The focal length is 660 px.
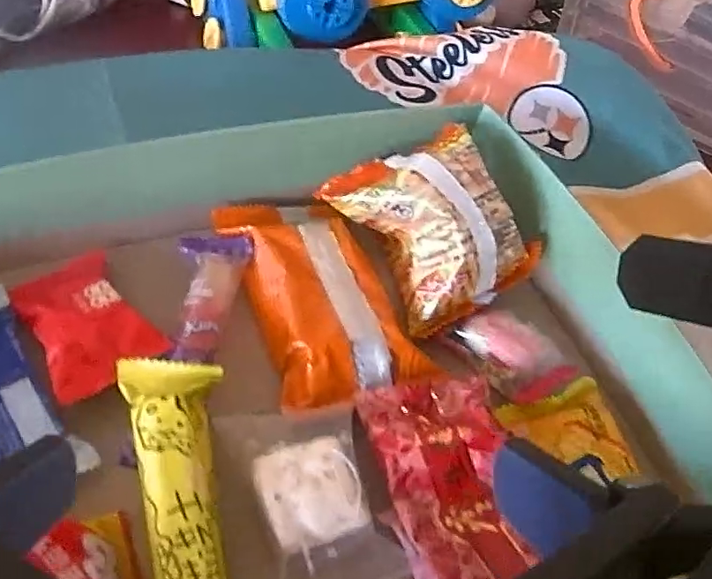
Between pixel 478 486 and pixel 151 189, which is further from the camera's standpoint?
pixel 151 189

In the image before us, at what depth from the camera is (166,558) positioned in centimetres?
18.3

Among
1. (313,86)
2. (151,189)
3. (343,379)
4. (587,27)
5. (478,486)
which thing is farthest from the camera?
(587,27)

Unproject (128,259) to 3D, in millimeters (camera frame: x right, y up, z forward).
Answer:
(-101, 13, 281)

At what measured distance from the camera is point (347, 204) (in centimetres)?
27.9

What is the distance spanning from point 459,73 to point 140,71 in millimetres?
216

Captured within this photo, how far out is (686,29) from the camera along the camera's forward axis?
724 mm

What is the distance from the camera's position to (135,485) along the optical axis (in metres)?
0.219

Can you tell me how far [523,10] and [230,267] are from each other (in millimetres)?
571

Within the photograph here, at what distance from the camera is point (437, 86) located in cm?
43.8

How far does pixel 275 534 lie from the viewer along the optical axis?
0.204 meters

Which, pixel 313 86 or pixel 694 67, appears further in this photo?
pixel 694 67

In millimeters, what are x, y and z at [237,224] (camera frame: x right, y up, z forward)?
(-53, 29, 291)

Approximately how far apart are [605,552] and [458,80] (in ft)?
1.351

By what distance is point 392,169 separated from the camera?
28.5 cm

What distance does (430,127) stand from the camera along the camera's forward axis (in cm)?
32.0

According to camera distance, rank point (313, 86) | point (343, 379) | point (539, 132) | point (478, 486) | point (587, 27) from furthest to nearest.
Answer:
point (587, 27) → point (539, 132) → point (313, 86) → point (343, 379) → point (478, 486)

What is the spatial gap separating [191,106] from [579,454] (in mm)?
278

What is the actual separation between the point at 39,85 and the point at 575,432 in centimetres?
34.8

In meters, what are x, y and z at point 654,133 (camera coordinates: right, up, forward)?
(0.210, 0.107, 0.416)

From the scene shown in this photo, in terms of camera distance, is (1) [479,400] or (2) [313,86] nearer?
(1) [479,400]

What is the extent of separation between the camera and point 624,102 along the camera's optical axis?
1.376ft

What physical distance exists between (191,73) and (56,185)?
0.164 metres
